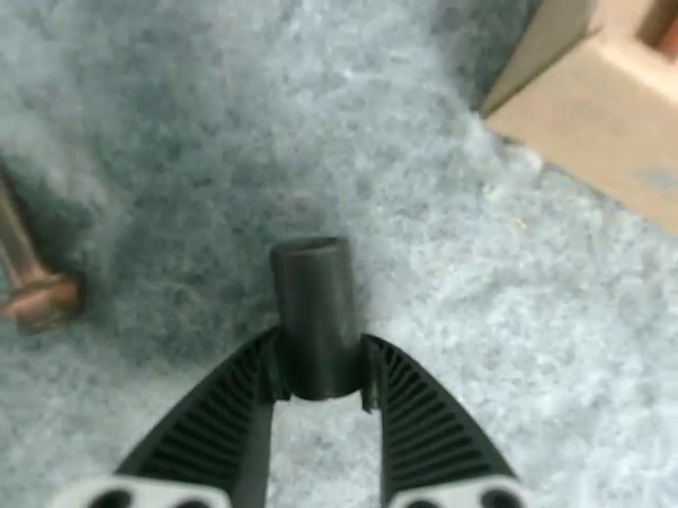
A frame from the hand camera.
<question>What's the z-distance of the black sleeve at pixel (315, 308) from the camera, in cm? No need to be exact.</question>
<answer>10 cm</answer>
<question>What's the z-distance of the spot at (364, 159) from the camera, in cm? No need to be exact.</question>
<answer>13 cm</answer>
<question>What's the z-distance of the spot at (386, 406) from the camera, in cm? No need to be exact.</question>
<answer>10 cm</answer>
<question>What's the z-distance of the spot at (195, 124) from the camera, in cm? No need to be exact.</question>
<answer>12 cm</answer>
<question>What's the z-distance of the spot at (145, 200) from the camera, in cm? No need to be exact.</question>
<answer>12 cm</answer>
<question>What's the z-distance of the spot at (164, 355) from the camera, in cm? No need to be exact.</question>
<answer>12 cm</answer>
